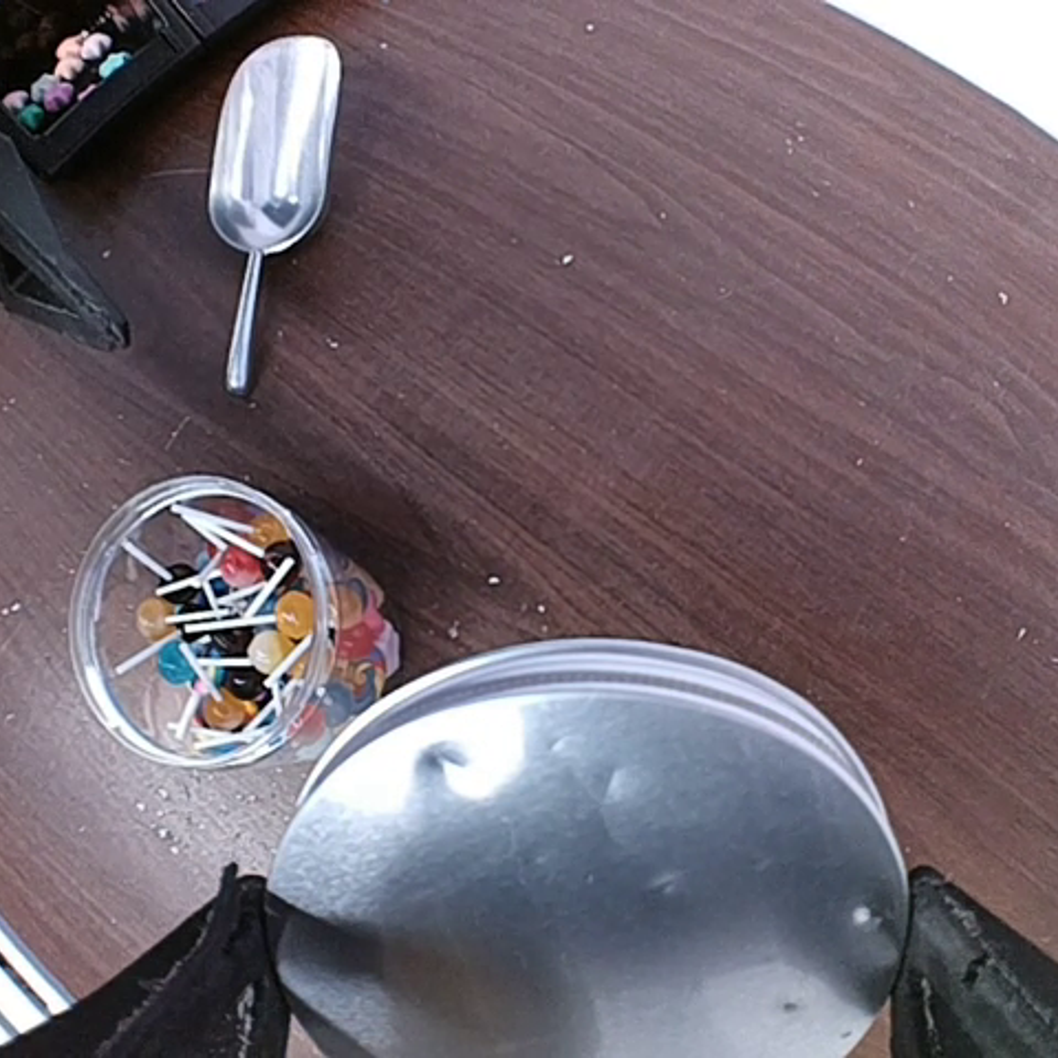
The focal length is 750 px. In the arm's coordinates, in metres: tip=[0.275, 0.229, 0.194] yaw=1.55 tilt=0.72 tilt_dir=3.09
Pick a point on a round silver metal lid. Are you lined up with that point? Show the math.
Round silver metal lid: pixel (587, 847)
Spot straight below the gripper: (587, 925)
Gap right in the picture ≈ 0.000 m
Gap up in the picture ≈ 0.013 m
Picture right, in the arm's axes = (cos(yaw), sin(yaw)) = (cos(1.55), sin(1.55)) = (0.021, 1.000)
Picture up, in the arm's axes = (-sin(yaw), cos(yaw)) = (-1.000, 0.021)
Move = gap right × picture right + gap up × picture up = 0.000 × (0.021, 1.000) + 0.013 × (-1.000, 0.021) = (-0.013, 0.000) m
Goal = tip + move = (0.275, 0.229) + (-0.013, 0.000) = (0.262, 0.229) m
Length of the move = √((-0.013)² + 0.000²) = 0.013 m
Lined up (within 0.02 m)? 0.013 < 0.02, so yes
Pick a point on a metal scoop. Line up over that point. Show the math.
Metal scoop: pixel (267, 197)
Spot straight below the gripper: (587, 925)
Gap right in the picture ≈ -0.140 m
Gap up in the picture ≈ 0.263 m
Picture right, in the arm's axes = (cos(yaw), sin(yaw)) = (cos(1.55), sin(1.55)) = (0.021, 1.000)
Picture up, in the arm's axes = (-sin(yaw), cos(yaw)) = (-1.000, 0.021)
Move = gap right × picture right + gap up × picture up = -0.140 × (0.021, 1.000) + 0.263 × (-1.000, 0.021) = (-0.266, -0.134) m
Goal = tip + move = (0.275, 0.229) + (-0.266, -0.134) = (0.009, 0.095) m
Length of the move = √((-0.266)² + (-0.134)²) = 0.298 m
Lined up before moving (within 0.02 m)? 0.298 ≥ 0.02, so no
